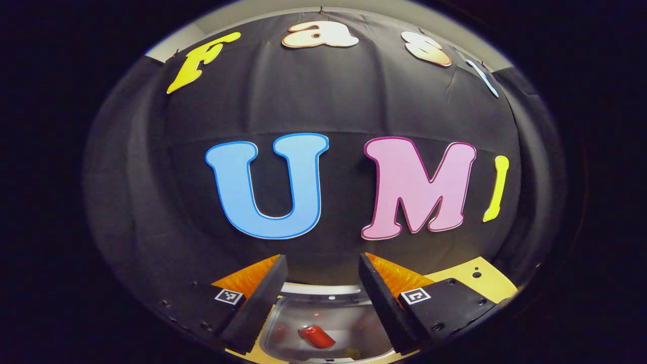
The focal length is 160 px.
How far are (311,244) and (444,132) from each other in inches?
20.51

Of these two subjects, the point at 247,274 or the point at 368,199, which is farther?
the point at 368,199

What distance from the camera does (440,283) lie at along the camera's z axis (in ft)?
0.199

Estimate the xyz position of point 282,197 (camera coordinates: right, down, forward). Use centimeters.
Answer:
(-10.1, 3.2, 39.4)

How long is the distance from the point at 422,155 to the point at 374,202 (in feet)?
0.613

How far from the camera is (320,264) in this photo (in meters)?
0.476

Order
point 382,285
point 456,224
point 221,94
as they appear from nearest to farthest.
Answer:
point 382,285, point 221,94, point 456,224

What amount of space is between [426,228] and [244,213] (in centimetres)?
53.7

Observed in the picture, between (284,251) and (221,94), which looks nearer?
(221,94)

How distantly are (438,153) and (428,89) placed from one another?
0.687ft

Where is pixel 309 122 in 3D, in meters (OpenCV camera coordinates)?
(-0.032, -0.162, 0.337)

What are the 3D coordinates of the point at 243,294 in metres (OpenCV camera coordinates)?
(-0.048, 0.074, 0.066)

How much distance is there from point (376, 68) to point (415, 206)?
0.429 meters

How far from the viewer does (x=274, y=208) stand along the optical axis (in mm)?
405

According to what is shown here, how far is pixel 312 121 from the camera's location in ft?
1.103

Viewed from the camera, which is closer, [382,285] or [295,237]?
[382,285]

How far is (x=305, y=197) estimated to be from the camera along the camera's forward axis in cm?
38.7

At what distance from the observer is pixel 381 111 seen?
325mm

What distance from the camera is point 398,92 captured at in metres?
0.307

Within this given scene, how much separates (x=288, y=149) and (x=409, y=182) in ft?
1.002

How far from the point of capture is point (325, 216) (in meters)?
0.408

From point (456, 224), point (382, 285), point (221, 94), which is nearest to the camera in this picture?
point (382, 285)

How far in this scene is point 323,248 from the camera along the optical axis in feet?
1.473
